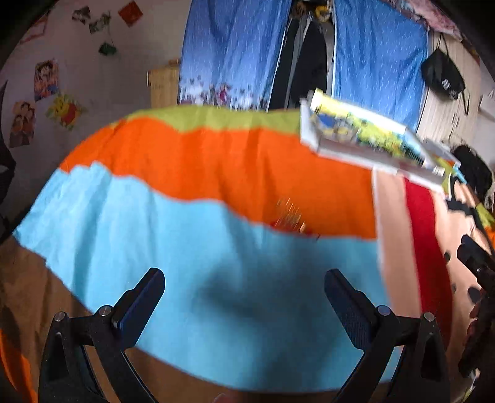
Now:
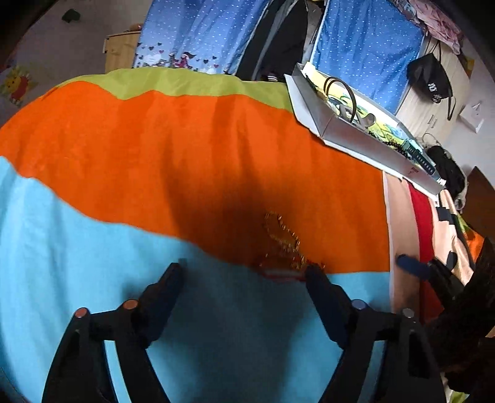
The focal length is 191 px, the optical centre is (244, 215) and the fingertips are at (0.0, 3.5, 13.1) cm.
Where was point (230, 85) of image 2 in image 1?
[257, 120]
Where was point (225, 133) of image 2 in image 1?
[254, 156]
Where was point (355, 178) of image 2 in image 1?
[346, 176]
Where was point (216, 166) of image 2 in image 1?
[249, 177]
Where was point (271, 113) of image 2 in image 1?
[284, 137]
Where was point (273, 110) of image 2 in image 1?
[286, 135]
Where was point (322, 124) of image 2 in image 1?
[316, 142]
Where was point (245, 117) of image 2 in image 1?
[267, 144]
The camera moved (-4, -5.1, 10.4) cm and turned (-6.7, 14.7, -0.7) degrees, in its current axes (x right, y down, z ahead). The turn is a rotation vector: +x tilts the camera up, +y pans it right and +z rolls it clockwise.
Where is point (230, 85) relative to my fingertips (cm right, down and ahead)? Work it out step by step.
Match in image 1: (257, 120)
Lens distortion: too large to triangulate
Estimated depth: about 23.0 cm
Right of the camera: about -2.0 cm
Down from the camera: about -18.9 cm
From the fingertips = (right, down, depth) - fingertips = (-2.0, -18.9, 23.0) - (0.0, 3.5, 13.1) = (-2.0, -22.4, 9.9) cm
If I closed now, would that point be between the fingertips? no
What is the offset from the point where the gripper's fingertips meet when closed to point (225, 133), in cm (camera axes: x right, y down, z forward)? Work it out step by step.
Match in image 1: (254, 156)
Lens distortion: too large to triangulate
Estimated depth: about 18.9 cm
Right of the camera: about -2.1 cm
Down from the camera: about -8.7 cm
From the fingertips = (right, down, depth) - fingertips = (-2.1, -8.7, 18.9) - (0.0, 3.5, 13.1) = (-2.1, -12.2, 5.8) cm
If I closed now, would that point be between the fingertips? no
